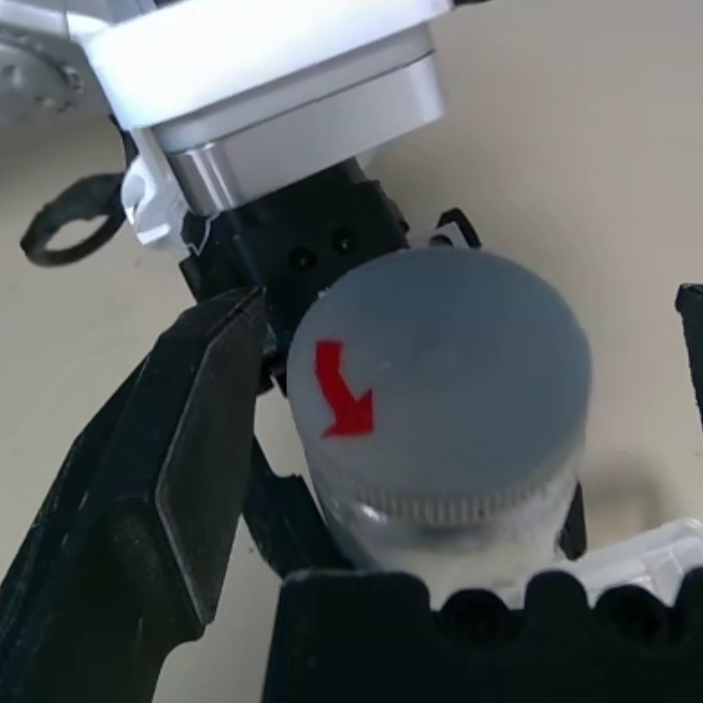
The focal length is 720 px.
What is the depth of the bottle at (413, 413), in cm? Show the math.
Actual size ≈ 4.3 cm
Edge pixels: (292, 413), (588, 413)
Apparent size = 588 − 292 = 296 px
Depth = focal length × actual size / apparent size = 720 × 4.3 / 296 = 10.5 cm
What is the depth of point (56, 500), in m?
0.076
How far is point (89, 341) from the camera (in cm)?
32.0
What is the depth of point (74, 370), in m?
0.312
